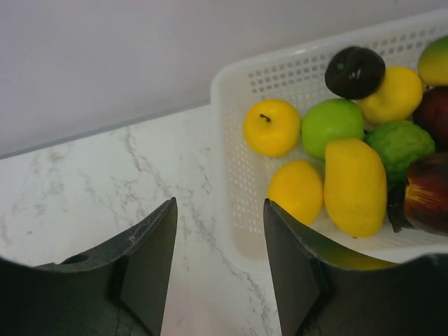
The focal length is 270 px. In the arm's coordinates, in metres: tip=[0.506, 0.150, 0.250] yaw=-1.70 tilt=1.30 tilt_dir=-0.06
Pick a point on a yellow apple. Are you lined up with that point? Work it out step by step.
Yellow apple: at (271, 127)
Going straight down, the gripper lands at: (268, 256)
Error right in the picture: about 0.023 m
Error up in the picture: about 0.147 m
Picture right, in the arm's axes = (cos(yaw), sin(yaw)) = (cos(-1.70), sin(-1.70)) = (-0.129, -0.992)
Picture up, in the arm's axes = (-sin(yaw), cos(yaw)) = (0.992, -0.129)
Move = error right * picture right + error up * picture up = 0.023 * (-0.129, -0.992) + 0.147 * (0.992, -0.129) = (0.143, -0.042) m
Goal = tip + move = (0.506, 0.150) + (0.143, -0.042) = (0.649, 0.108) m
Length of the move = sqrt(0.143^2 + (-0.042)^2) = 0.149 m
Lined up (within 0.02 m)? 0.149 >= 0.02, so no
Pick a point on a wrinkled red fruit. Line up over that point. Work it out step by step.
Wrinkled red fruit: at (427, 189)
Going straight down, the gripper lands at: (268, 256)
Error right in the picture: about 0.155 m
Error up in the picture: about 0.036 m
Picture right, in the arm's axes = (cos(yaw), sin(yaw)) = (cos(-1.70), sin(-1.70)) = (-0.129, -0.992)
Picture up, in the arm's axes = (-sin(yaw), cos(yaw)) = (0.992, -0.129)
Move = error right * picture right + error up * picture up = 0.155 * (-0.129, -0.992) + 0.036 * (0.992, -0.129) = (0.016, -0.158) m
Goal = tip + move = (0.506, 0.150) + (0.016, -0.158) = (0.522, -0.008) m
Length of the move = sqrt(0.016^2 + (-0.158)^2) = 0.159 m
Lined up before the move (within 0.02 m)? 0.159 >= 0.02, so no
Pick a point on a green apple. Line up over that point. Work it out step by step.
Green apple: at (334, 118)
Going straight down, the gripper lands at: (268, 256)
Error right in the picture: about 0.099 m
Error up in the picture: about 0.145 m
Picture right, in the arm's axes = (cos(yaw), sin(yaw)) = (cos(-1.70), sin(-1.70)) = (-0.129, -0.992)
Picture up, in the arm's axes = (-sin(yaw), cos(yaw)) = (0.992, -0.129)
Move = error right * picture right + error up * picture up = 0.099 * (-0.129, -0.992) + 0.145 * (0.992, -0.129) = (0.131, -0.117) m
Goal = tip + move = (0.506, 0.150) + (0.131, -0.117) = (0.637, 0.033) m
Length of the move = sqrt(0.131^2 + (-0.117)^2) = 0.176 m
Lined up before the move (within 0.02 m)? 0.176 >= 0.02, so no
